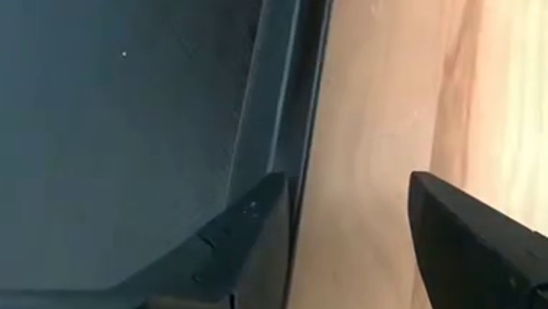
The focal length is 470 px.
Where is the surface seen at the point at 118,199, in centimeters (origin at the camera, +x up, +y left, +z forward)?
(-1.2, 4.1, 12.9)

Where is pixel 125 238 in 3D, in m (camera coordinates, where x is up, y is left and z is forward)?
(-0.022, 0.039, 0.127)

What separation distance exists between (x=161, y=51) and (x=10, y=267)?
7.0 centimetres

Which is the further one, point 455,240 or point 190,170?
point 190,170

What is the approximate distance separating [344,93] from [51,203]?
8.4 centimetres

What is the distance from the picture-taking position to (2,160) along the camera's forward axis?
13.5cm

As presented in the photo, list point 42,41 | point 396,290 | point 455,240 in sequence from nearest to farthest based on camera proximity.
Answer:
point 455,240, point 396,290, point 42,41

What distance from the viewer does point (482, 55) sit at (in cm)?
12.6

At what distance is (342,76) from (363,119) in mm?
13

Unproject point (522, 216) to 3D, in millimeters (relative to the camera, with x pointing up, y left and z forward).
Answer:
(-16, -64, 118)

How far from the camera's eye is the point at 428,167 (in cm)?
12.3

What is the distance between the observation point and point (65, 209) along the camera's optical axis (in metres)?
0.130

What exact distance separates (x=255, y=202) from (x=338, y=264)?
0.041m

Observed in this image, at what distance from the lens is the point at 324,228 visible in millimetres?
121

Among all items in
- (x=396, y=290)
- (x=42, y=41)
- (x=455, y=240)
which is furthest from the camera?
(x=42, y=41)

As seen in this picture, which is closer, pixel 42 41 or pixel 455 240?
pixel 455 240

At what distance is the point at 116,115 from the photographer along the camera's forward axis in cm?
13.3

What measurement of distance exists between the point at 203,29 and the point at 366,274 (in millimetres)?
80

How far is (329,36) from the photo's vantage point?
5.11 inches

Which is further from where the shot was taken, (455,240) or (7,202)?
(7,202)

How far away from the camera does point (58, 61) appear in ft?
0.451

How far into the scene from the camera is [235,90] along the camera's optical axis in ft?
0.425
